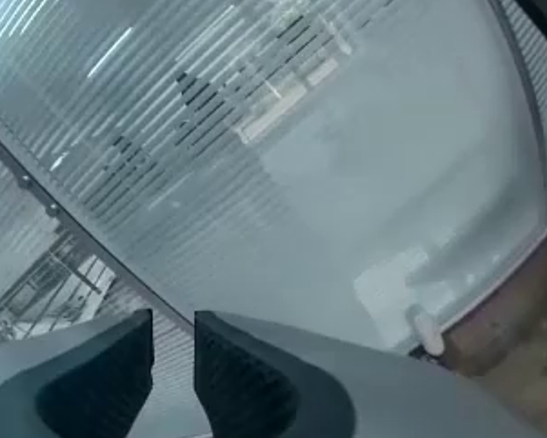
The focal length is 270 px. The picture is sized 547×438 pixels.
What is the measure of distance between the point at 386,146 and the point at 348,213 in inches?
6.23

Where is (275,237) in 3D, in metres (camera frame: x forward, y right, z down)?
(0.611, 0.004, 0.039)

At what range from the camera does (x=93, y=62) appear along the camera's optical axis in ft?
1.220

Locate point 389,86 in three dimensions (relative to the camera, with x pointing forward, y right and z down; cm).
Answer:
(51.4, 23.9, -24.3)

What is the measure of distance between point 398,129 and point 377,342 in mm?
621

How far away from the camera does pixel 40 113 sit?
1.251ft

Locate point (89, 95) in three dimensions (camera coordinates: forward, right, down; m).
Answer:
(0.397, -0.331, -0.231)

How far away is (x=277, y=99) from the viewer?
48.2 centimetres

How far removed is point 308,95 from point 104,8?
411 millimetres

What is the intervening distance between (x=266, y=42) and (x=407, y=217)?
0.491m

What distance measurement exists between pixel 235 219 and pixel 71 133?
38.3 cm

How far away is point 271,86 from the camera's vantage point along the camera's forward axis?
1.540 feet

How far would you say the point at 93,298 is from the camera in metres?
0.595

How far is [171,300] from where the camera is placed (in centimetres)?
63.7

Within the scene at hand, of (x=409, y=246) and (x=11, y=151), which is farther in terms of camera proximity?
(x=409, y=246)

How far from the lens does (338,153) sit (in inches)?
21.89

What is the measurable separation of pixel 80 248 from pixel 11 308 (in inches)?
15.22

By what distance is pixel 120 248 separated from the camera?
549 millimetres

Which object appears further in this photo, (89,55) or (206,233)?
(206,233)

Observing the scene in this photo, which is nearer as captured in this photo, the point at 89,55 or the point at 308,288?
the point at 89,55

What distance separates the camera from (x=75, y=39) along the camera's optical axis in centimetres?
34.1
